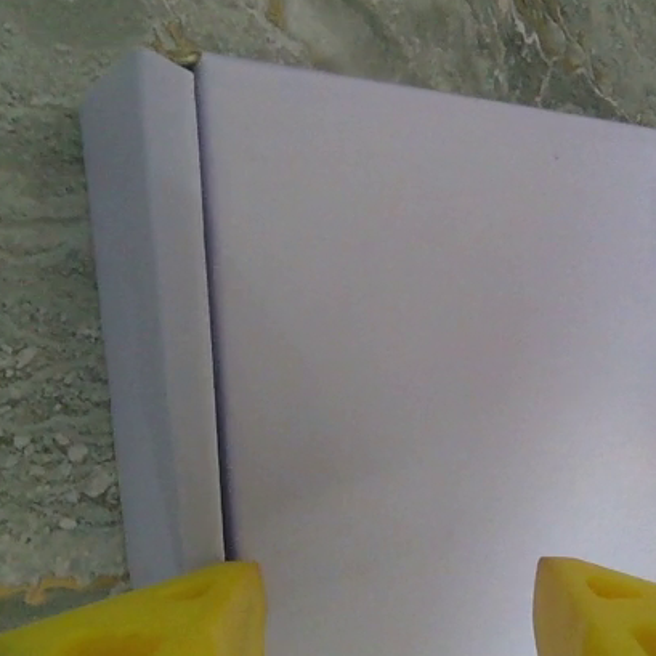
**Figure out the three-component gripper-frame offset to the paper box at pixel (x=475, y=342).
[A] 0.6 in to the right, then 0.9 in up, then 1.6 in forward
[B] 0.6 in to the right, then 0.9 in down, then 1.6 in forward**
[A] 0.6 in to the right, then 0.9 in up, then 1.6 in forward

